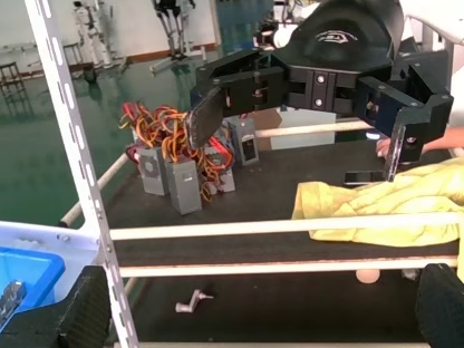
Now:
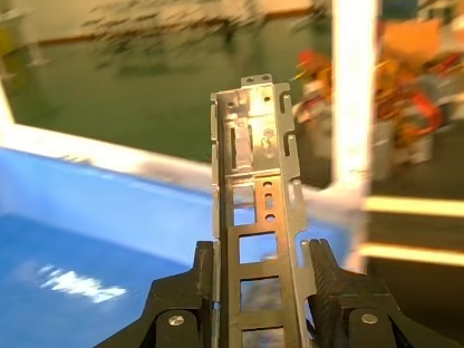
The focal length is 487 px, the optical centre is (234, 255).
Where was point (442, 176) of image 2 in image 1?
[242, 202]
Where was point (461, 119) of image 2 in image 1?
[269, 151]
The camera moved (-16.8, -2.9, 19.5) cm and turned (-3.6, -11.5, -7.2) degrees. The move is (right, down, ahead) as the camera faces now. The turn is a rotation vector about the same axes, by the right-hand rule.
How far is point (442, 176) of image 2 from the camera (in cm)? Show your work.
Same point in image 1: (242, 202)
Lens distortion: small
Corrected for the turn = (242, 202) rotated by (3.6, 11.5, 7.2) degrees = (351, 177)
Disparity in x = 351 - 442 = -91 px
Pixels from centre = 351 - 234 = 117 px
Depth = (focal length * move right - pixels from centre * move ahead) / disparity = (487 * (-16.8) - 117 * 19.5) / (-91) = (-8181.6 - 2281.5) / (-91) = -10463.1 / (-91) = 115.0 cm
